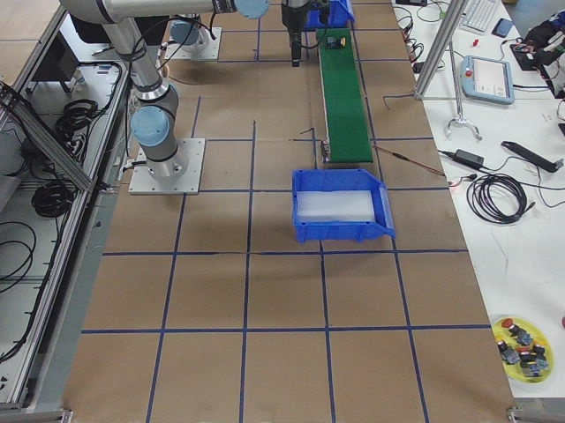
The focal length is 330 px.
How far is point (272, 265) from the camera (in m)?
1.04
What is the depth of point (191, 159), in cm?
123.2
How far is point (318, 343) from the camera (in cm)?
92.8
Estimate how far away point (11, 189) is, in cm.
194.5
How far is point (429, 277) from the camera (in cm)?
101.6
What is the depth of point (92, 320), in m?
0.96
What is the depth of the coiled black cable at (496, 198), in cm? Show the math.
Physical size ~ 21.2 cm
Opposite edges: (467, 198), (526, 198)
Size in the image = 526 - 467 = 59 px
Distance from the camera = focal length * physical size / size in the image = 330 * 21.2 / 59 = 118.6 cm
